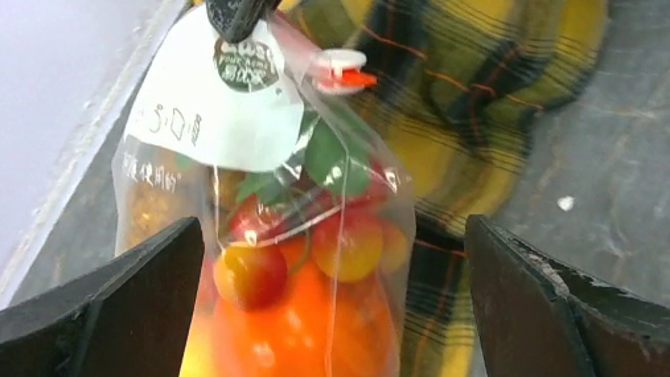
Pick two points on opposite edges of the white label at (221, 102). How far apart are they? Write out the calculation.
Real span ≈ 4.1 cm
Opposite edges: (201, 161), (242, 42)
Span in pixels = √((242 - 201)² + (161 - 42)²) = 126 px
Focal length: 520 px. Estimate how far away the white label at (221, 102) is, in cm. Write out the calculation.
Distance from the camera = focal length × real span / span in pixels = 520 × 4.1 / 126 = 16.9 cm
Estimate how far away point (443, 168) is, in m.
0.297
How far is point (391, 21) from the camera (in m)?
0.319
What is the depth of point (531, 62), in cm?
27.5
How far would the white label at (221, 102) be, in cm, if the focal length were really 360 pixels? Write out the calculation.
Distance from the camera = focal length × real span / span in pixels = 360 × 4.1 / 126 = 11.7 cm
